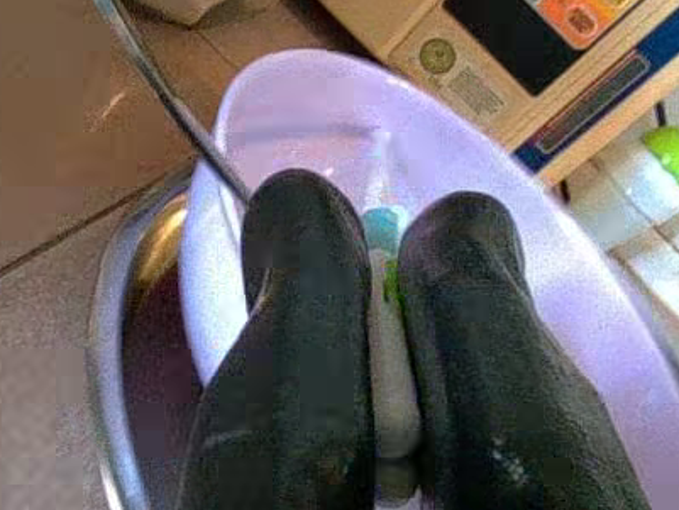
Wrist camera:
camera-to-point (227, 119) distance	160 millimetres
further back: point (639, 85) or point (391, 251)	point (639, 85)
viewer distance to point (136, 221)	189 millimetres
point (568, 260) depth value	237 millimetres
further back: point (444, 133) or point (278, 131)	point (444, 133)
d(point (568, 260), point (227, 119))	135 millimetres
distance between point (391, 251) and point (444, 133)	133 millimetres
